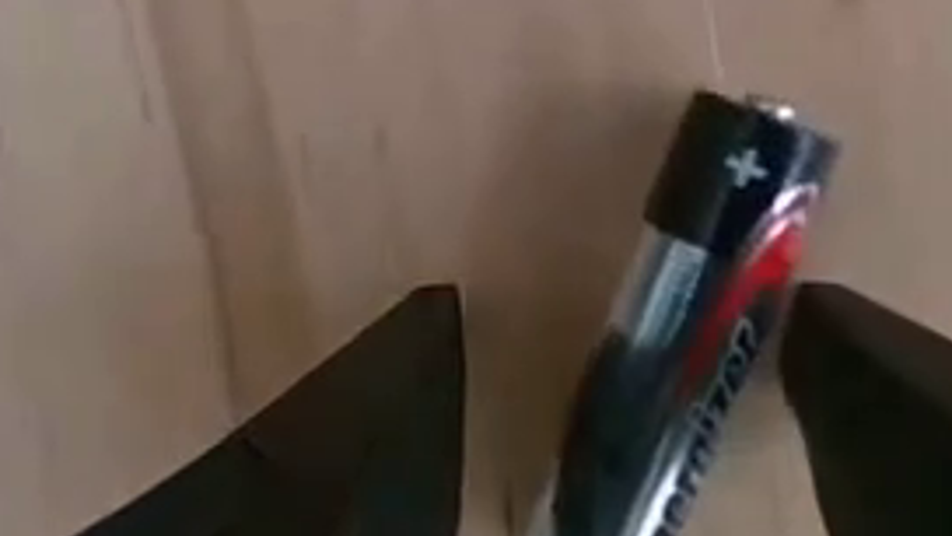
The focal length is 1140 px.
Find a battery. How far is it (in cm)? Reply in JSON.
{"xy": [736, 194], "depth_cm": 8.9}
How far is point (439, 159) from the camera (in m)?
0.102
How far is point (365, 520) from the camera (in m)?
0.066
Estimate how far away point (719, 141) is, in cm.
9.0
